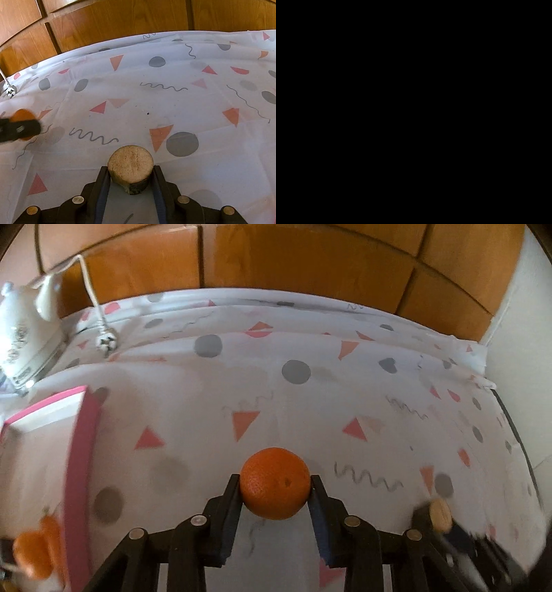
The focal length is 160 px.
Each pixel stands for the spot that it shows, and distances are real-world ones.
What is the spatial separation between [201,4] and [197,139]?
0.378m

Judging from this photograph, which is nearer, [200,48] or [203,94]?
[203,94]

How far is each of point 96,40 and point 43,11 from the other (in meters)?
0.196

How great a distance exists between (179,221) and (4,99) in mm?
508

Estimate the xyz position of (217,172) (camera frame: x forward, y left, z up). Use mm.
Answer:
(106, -64, -47)

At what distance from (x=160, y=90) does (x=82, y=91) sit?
127mm

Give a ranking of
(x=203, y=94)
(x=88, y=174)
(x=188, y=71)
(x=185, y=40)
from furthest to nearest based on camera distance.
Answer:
1. (x=185, y=40)
2. (x=188, y=71)
3. (x=203, y=94)
4. (x=88, y=174)

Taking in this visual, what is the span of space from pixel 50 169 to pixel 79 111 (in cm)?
9.4

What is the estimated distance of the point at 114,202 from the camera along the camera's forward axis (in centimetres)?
10.2

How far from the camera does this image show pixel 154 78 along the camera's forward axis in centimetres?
23.2

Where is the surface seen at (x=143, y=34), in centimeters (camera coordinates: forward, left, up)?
(36.4, -1.7, 20.0)

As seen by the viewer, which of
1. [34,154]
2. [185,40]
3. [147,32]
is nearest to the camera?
[34,154]

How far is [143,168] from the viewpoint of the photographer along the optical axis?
0.101 metres

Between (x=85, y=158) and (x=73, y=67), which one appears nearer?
(x=85, y=158)

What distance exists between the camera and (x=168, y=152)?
130 mm

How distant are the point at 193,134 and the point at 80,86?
0.676ft

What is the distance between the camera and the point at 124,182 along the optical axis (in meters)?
0.097

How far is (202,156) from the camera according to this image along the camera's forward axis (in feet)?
0.397

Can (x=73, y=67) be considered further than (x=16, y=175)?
Yes

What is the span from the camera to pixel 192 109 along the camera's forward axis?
0.552 ft

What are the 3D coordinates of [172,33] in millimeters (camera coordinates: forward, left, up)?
(358, -91, 205)

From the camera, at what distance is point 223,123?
0.144 meters

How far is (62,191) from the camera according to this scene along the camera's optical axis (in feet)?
0.370
